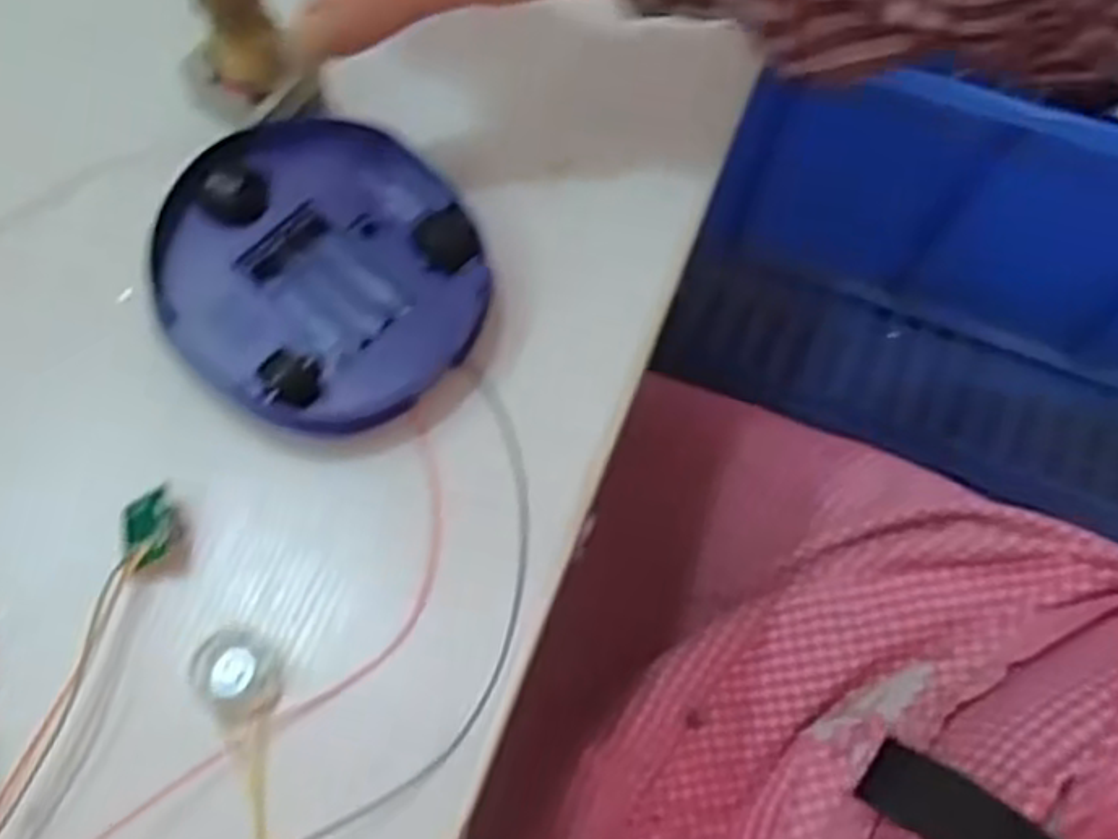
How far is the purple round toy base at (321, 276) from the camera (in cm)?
37.4
